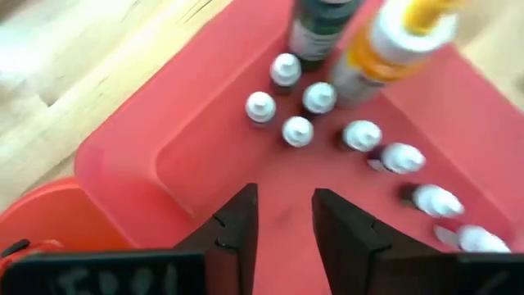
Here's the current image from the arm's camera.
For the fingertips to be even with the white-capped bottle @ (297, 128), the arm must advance 5 centimeters.
